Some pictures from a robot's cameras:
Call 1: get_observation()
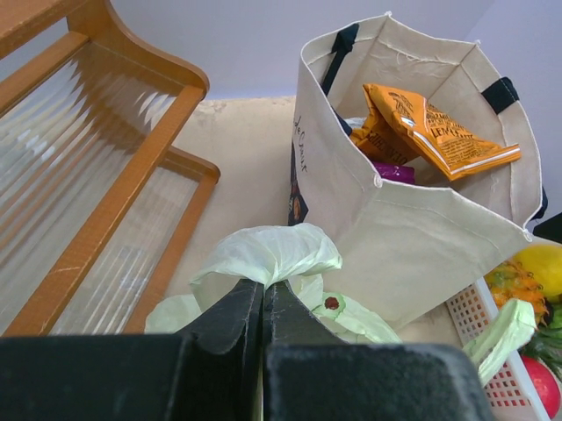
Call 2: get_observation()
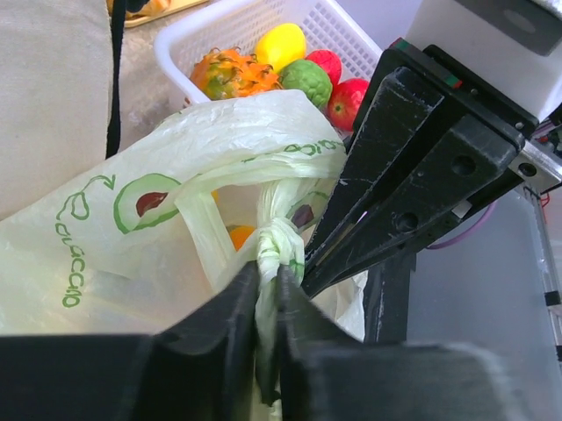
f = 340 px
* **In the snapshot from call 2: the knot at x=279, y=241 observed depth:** 140 mm
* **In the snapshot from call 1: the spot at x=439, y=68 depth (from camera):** 453 mm
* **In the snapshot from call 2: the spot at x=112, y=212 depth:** 181 mm
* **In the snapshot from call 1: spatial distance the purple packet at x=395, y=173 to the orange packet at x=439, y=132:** 72 mm
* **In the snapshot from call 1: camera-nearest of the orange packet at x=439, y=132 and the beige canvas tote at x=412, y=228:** The beige canvas tote
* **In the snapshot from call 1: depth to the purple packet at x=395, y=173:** 408 mm
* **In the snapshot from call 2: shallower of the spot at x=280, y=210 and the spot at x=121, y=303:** The spot at x=280, y=210
